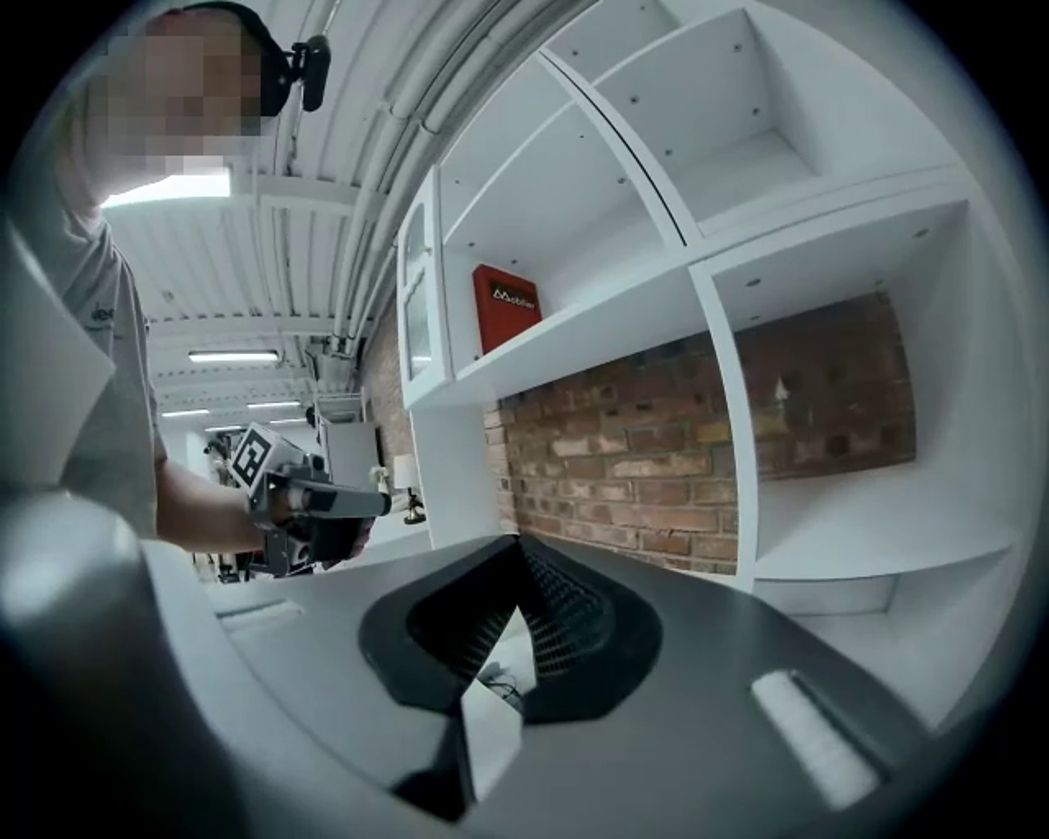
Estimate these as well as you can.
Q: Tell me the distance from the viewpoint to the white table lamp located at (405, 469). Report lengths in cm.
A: 126.1 cm.
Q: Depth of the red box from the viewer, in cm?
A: 52.4 cm.
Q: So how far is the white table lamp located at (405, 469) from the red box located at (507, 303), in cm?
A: 109.8 cm.
